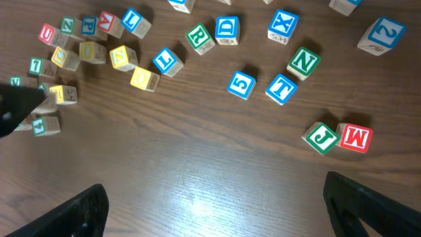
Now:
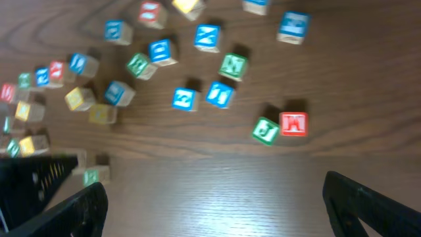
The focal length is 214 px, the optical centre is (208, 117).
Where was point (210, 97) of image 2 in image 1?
[271, 89]
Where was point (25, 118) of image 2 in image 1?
[61, 65]
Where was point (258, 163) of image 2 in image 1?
[300, 168]
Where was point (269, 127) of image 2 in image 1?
[327, 135]
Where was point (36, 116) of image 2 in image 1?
[71, 66]
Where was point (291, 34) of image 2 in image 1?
[378, 43]
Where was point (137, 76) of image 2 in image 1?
[196, 48]
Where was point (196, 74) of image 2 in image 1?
[256, 61]
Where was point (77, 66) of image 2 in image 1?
[130, 23]
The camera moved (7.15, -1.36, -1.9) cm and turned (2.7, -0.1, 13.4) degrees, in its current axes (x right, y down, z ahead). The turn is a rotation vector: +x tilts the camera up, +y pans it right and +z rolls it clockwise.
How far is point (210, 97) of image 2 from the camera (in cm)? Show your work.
In image 1: (271, 89)
Lens distortion: small
Without the rotation = (271, 89) rotated by (-2.7, 0.1, -13.4) degrees = (264, 85)
Disparity in x = 264 - 210 = 54 px
Pixels from centre = 264 - 208 = 56 px
Depth = (focal length × move right - pixels from centre × move ahead) / disparity = (214 × 7.15 - 56 × (-1.9)) / 54 = (1530.1 - (-106.4)) / 54 = 1636.5 / 54 = 30.3 cm
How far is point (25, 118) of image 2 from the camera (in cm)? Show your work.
In image 1: (61, 65)
Lens distortion: small
Without the rotation = (61, 65) rotated by (-2.7, 0.1, -13.4) degrees = (56, 111)
Disparity in x = 56 - 25 = 31 px
Pixels from centre = 56 - 208 = -152 px
Depth = (focal length × move right - pixels from centre × move ahead) / disparity = (214 × 7.15 - (-152) × (-1.9)) / 31 = (1530.1 - 288.8) / 31 = 1241.3 / 31 = 40.0 cm
